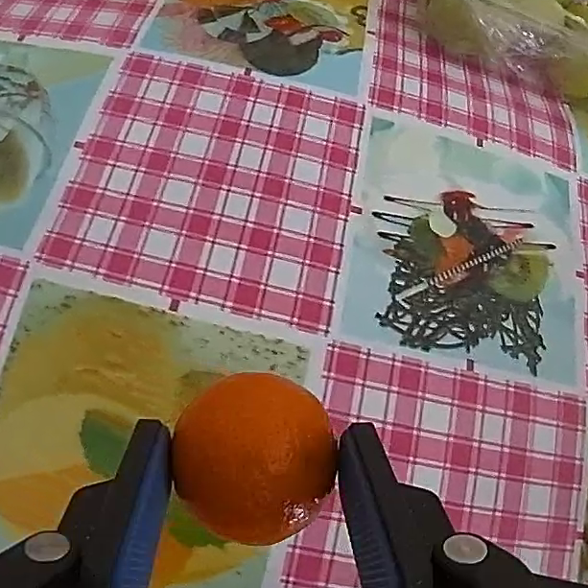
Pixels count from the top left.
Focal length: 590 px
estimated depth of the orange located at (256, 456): 0.112 m
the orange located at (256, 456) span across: 0.035 m
